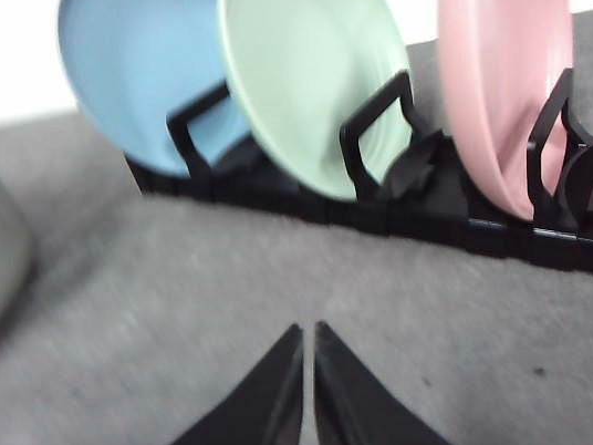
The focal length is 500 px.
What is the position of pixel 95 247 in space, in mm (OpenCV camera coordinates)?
(-168, 21, 424)

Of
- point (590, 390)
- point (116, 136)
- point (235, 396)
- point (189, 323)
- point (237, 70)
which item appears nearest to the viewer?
point (235, 396)

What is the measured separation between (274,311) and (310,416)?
0.079 meters

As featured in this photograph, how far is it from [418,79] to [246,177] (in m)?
0.251

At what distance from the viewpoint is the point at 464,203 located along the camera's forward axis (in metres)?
0.348

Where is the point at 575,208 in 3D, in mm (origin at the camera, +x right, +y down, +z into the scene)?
(168, -8, 299)

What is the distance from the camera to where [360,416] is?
81 millimetres

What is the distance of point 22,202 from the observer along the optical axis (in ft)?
1.746

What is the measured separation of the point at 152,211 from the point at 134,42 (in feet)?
0.493

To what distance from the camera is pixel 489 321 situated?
269 mm

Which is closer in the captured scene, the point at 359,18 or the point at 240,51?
the point at 240,51

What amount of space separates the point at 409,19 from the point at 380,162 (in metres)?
0.355

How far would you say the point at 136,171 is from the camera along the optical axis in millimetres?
470

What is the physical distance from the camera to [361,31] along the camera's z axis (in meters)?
0.414

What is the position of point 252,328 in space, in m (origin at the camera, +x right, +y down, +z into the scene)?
(-0.027, 0.064, 0.305)

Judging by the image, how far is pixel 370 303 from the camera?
0.982 ft

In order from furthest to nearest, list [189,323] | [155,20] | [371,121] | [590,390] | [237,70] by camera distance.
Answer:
[155,20], [371,121], [189,323], [237,70], [590,390]

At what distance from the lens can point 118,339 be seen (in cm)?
32.3

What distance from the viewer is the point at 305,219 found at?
0.385m

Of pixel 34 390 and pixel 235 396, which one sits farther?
pixel 34 390

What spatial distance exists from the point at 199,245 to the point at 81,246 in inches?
4.46

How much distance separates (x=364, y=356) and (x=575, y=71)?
39.8 cm

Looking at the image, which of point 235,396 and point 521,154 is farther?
point 521,154
